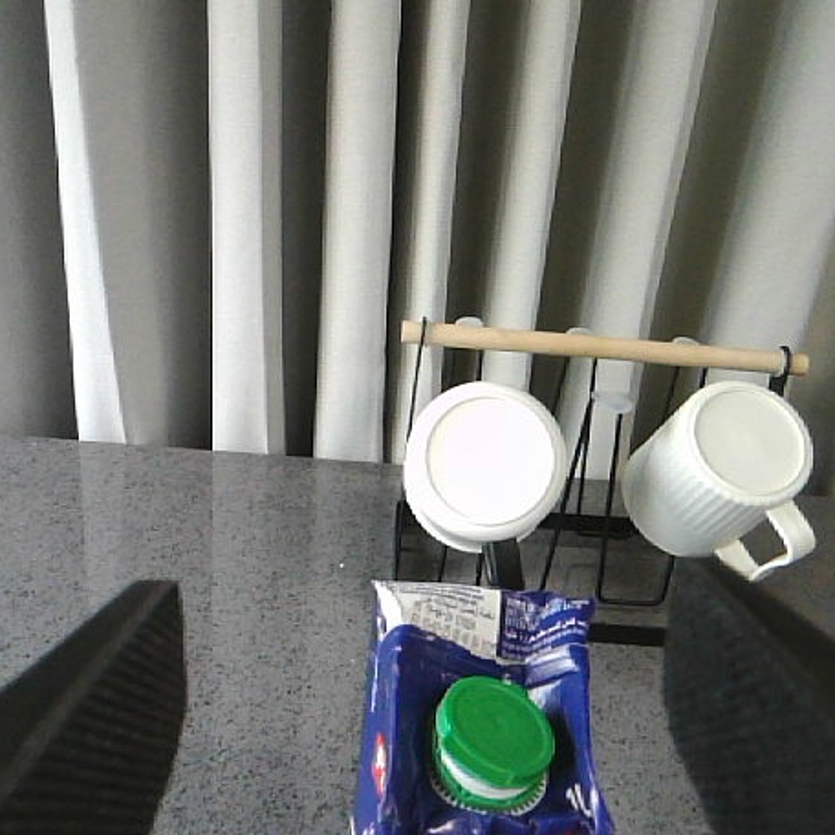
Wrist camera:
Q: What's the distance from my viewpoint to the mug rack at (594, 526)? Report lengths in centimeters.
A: 66.2 centimeters from the camera.
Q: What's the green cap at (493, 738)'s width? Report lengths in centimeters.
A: 3.0 centimeters or so.
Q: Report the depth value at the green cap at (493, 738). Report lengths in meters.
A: 0.220 meters, roughly.
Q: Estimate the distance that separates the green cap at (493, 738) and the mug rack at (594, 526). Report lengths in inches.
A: It comes to 17.8 inches.
